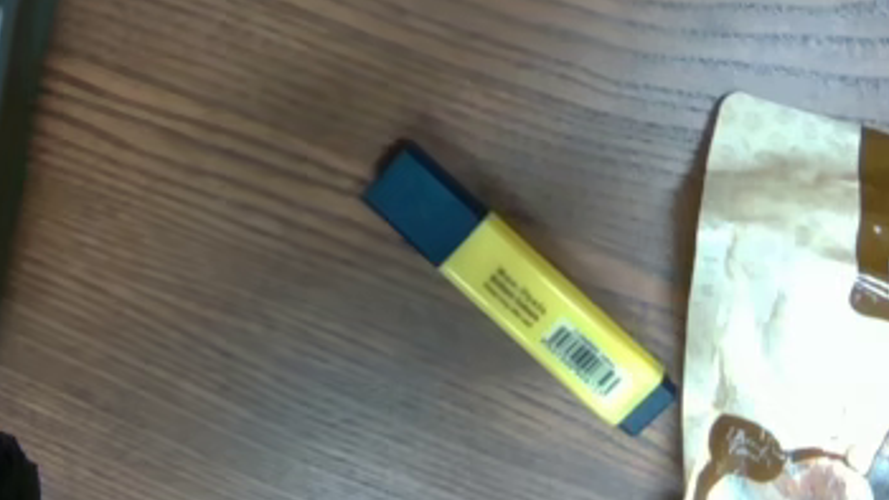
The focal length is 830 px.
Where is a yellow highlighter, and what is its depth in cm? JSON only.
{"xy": [613, 376], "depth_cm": 25.5}
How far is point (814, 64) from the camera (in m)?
0.252
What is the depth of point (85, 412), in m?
0.289
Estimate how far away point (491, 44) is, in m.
0.259
